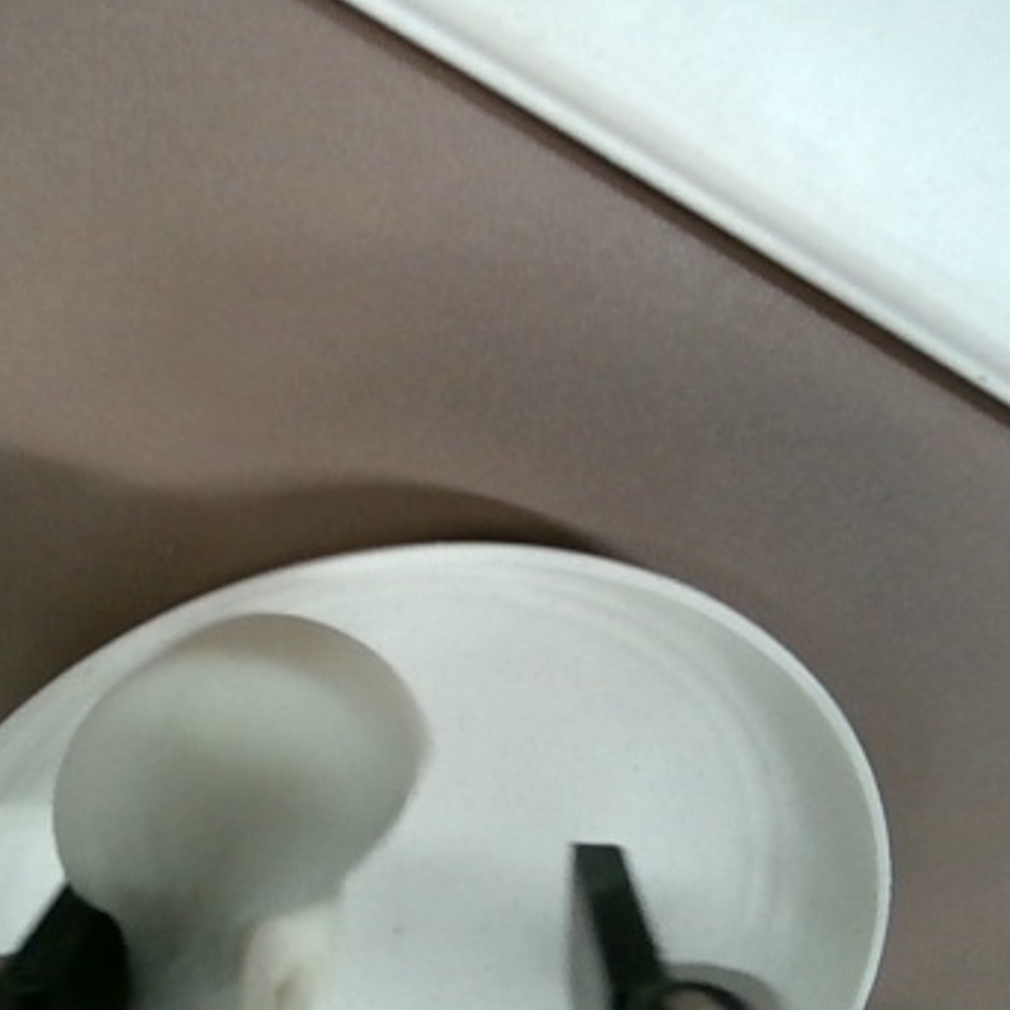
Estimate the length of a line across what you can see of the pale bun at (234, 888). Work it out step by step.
Real size: about 3.6 cm
Endpoints: (55, 824), (336, 925)
Size in the image = sqrt((336 - 55)^2 + (925 - 824)^2) = 299 px
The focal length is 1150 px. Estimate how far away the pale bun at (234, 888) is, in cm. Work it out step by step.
Depth = focal length * real size / size in the image = 1150 * 3.6 / 299 = 13.8 cm
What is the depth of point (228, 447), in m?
0.191
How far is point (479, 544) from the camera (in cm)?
19.1
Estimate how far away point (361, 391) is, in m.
0.192
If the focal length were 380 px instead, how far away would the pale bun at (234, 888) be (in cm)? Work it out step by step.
Depth = focal length * real size / size in the image = 380 * 3.6 / 299 = 4.6 cm
